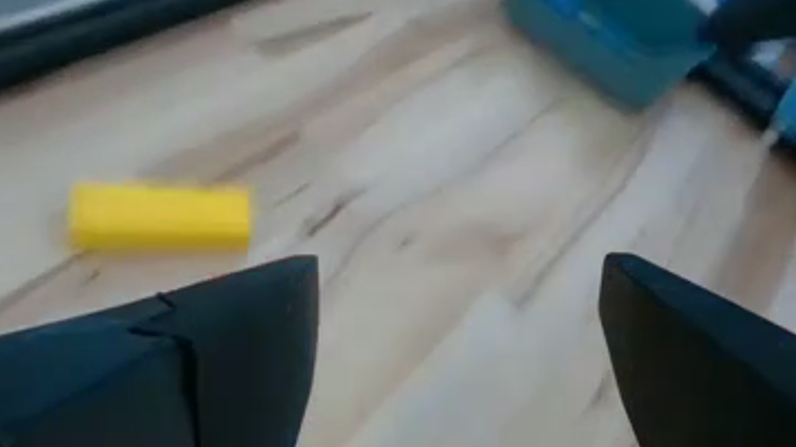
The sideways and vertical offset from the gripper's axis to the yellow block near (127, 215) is 12.2 cm to the left and 6.6 cm down.
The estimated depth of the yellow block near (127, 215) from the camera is 29.7 cm.
